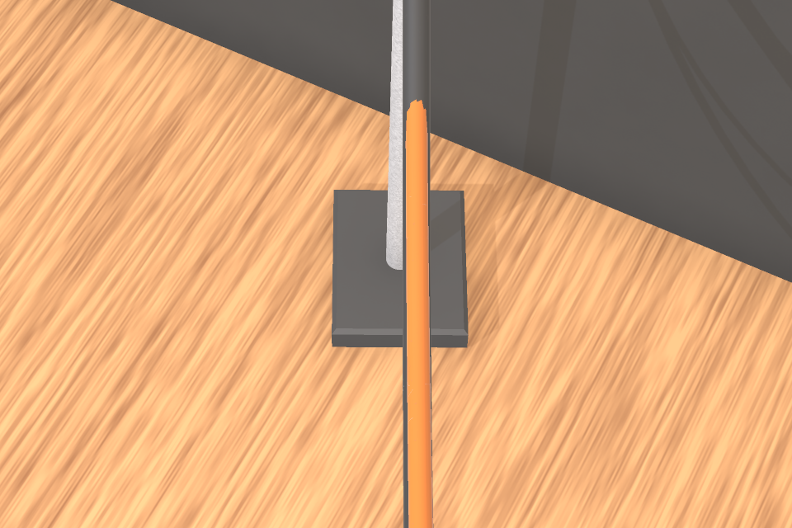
Looking through the camera, the spot at (421, 305) is about 61.5 centimeters away.
The camera is separated from the spot at (518, 64) by 88.1 centimeters.
Measured in 3D, the distance from the spot at (394, 170) to the spot at (392, 116) is 3.5 centimeters.
Looking through the camera, the spot at (392, 116) is about 80.1 centimeters away.
The real-world distance between the spot at (283, 166) and the spot at (518, 64) is approximately 13.2 centimeters.
The camera sees the spot at (394, 170) at a depth of 83.0 centimeters.
